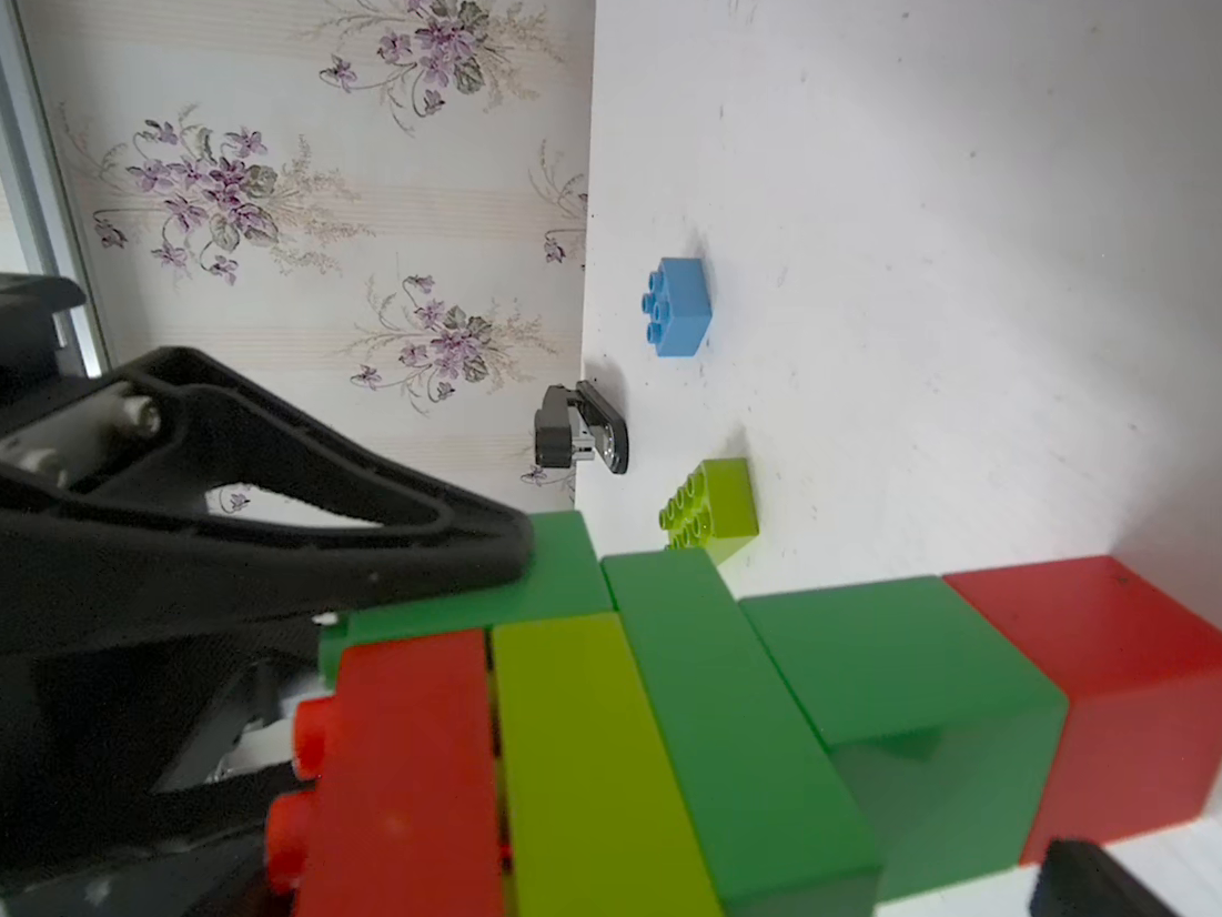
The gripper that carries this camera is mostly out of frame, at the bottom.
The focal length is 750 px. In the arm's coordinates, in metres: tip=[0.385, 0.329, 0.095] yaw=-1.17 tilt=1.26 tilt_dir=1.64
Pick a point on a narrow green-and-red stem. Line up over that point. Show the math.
Narrow green-and-red stem: at (1096, 697)
Where the gripper would land: (951, 818)
Error right in the image: about 0.006 m
Error up in the image: about 0.018 m
Image right, in the arm's axes = (cos(yaw), sin(yaw)) = (cos(-1.17), sin(-1.17)) = (0.390, -0.921)
Image up, in the arm's axes = (-sin(yaw), cos(yaw)) = (0.921, 0.390)
Move = error right * image right + error up * image up = 0.006 * (0.390, -0.921) + 0.018 * (0.921, 0.390) = (0.019, 0.001) m
Target = tip + move = (0.385, 0.329) + (0.019, 0.001) = (0.404, 0.330) m
Length of the move = sqrt(0.019^2 + 0.001^2) = 0.019 m
Lined up to begin with (within 0.02 m)? 0.019 < 0.02, so yes
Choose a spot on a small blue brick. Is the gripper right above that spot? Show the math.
Small blue brick: at (679, 305)
Where the gripper would land: (951, 818)
Error right in the image: about -0.235 m
Error up in the image: about 0.078 m
Image right, in the arm's axes = (cos(yaw), sin(yaw)) = (cos(-1.17), sin(-1.17)) = (0.390, -0.921)
Image up, in the arm's axes = (-sin(yaw), cos(yaw)) = (0.921, 0.390)
Move = error right * image right + error up * image up = -0.235 * (0.390, -0.921) + 0.078 * (0.921, 0.390) = (-0.020, 0.247) m
Target = tip + move = (0.385, 0.329) + (-0.020, 0.247) = (0.365, 0.576) m
Length of the move = sqrt((-0.020)^2 + 0.247^2) = 0.248 m
Lined up (within 0.02 m)? 0.248 >= 0.02, so no
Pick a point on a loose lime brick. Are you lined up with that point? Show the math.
Loose lime brick: at (709, 500)
Where the gripper would land: (951, 818)
Error right in the image: about -0.193 m
Error up in the image: about 0.004 m
Image right, in the arm's axes = (cos(yaw), sin(yaw)) = (cos(-1.17), sin(-1.17)) = (0.390, -0.921)
Image up, in the arm's axes = (-sin(yaw), cos(yaw)) = (0.921, 0.390)
Move = error right * image right + error up * image up = -0.193 * (0.390, -0.921) + 0.004 * (0.921, 0.390) = (-0.072, 0.179) m
Target = tip + move = (0.385, 0.329) + (-0.072, 0.179) = (0.313, 0.508) m
Length of the move = sqrt((-0.072)^2 + 0.179^2) = 0.193 m
Lined up (within 0.02 m)? 0.193 >= 0.02, so no
